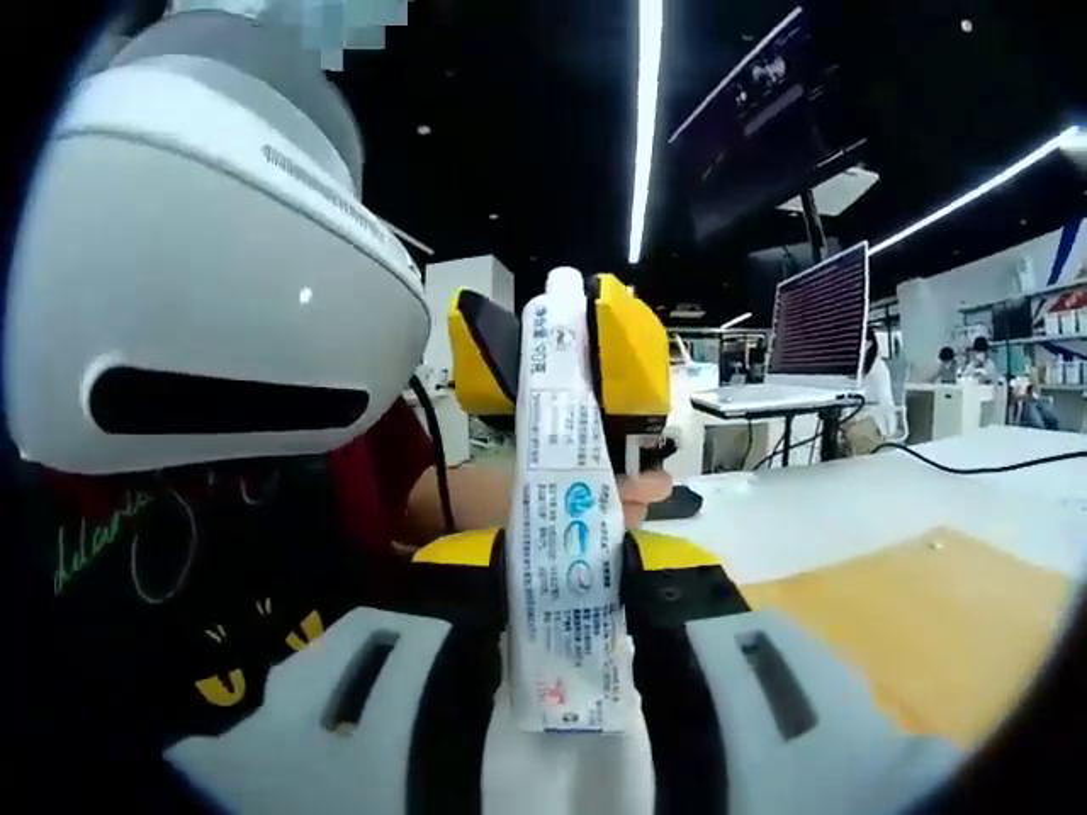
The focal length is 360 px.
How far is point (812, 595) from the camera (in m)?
0.134
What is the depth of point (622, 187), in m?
3.193
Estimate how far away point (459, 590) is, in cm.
7.4
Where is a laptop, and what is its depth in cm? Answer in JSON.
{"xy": [821, 306], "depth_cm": 53.7}
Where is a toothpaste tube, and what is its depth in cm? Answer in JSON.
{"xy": [571, 671], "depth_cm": 7.6}
